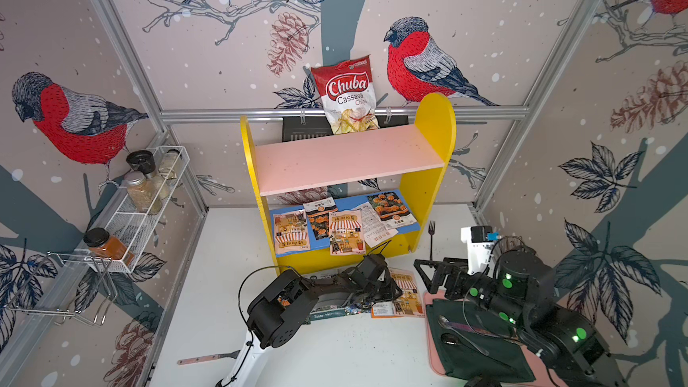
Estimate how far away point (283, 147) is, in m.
0.817
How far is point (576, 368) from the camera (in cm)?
39.6
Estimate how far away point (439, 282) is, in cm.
53.9
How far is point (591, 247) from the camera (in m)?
0.754
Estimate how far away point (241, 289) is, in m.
0.540
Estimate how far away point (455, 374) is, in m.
0.779
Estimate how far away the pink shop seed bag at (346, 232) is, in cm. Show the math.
True span ≈ 11.2 cm
Opposite edges: (329, 234), (363, 230)
Span in the image = √((363 − 329)² + (234 − 230)²) = 34 px
Focal length ≈ 290 px
Distance from the camera = focal length × true span ÷ span in the image = 290 × 11.2 ÷ 34 = 95.5 cm
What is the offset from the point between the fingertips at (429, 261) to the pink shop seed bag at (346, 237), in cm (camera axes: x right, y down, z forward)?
-16.0, -4.3, 30.3
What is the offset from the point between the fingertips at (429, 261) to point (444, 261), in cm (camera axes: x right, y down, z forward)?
4.2, 0.2, 2.1
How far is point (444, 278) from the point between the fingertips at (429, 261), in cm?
9.1
